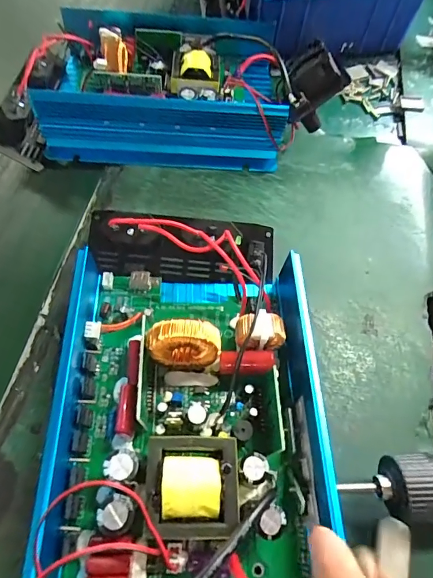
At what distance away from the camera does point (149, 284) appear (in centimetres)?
27.9

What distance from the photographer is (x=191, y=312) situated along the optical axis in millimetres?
275

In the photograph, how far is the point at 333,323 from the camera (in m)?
0.301

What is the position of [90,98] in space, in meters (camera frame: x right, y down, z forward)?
(-0.102, -0.154, 0.318)

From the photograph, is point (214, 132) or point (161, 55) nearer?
point (214, 132)

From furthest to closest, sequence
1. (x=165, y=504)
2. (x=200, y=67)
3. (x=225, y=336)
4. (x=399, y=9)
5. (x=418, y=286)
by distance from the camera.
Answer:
(x=399, y=9), (x=200, y=67), (x=418, y=286), (x=225, y=336), (x=165, y=504)

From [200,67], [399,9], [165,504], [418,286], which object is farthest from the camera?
[399,9]

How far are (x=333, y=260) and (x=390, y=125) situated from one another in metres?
0.184

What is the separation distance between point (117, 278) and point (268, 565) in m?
0.193

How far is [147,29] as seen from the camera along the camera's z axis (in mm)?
381

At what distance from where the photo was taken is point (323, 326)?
0.300 metres

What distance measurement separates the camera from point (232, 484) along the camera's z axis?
0.199 m

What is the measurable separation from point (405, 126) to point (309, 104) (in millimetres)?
146

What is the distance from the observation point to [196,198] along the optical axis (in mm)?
350

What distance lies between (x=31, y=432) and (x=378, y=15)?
0.532m

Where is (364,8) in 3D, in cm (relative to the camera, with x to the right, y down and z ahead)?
(15.7, -30.1, 42.9)

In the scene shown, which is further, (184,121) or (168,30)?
(168,30)

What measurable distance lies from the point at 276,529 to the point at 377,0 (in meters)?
0.497

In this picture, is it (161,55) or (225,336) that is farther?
(161,55)

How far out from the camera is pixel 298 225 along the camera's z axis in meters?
0.346

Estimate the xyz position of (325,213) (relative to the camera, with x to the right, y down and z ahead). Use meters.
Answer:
(0.096, -0.067, 0.354)

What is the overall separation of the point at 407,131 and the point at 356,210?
0.125 m

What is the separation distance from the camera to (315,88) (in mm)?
337
